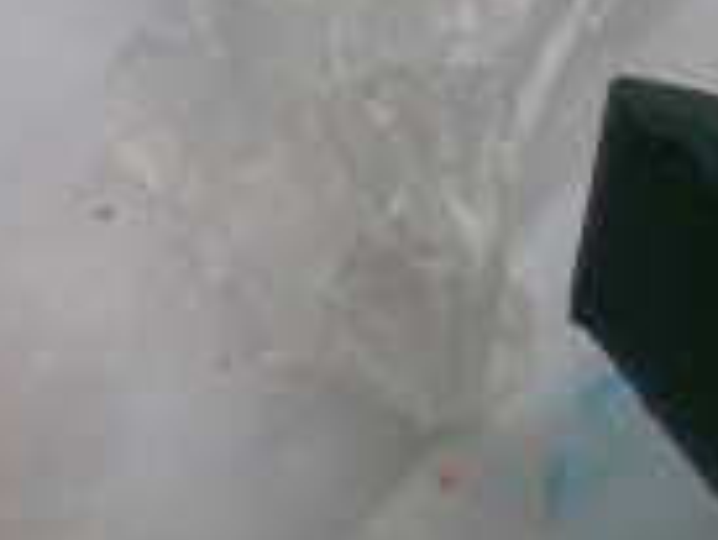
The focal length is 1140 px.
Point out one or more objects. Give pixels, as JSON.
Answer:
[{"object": "bag", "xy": [379, 123]}]

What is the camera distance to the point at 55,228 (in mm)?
216

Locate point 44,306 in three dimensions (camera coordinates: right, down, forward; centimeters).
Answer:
(-5.9, 0.7, 20.6)

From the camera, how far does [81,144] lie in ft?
0.748

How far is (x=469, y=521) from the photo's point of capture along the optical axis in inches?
6.74

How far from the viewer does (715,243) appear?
3.74 inches

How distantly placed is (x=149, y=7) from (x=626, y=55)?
10.0 centimetres

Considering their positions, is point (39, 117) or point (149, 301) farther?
point (39, 117)

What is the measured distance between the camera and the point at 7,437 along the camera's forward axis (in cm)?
19.0

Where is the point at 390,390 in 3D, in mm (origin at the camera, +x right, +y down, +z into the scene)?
(4, 18, 180)

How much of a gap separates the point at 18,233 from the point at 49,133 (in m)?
0.026

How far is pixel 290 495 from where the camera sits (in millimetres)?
177

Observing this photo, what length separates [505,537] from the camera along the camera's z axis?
16.9cm

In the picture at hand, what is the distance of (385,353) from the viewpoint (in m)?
0.182

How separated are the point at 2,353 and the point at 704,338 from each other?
0.455 ft
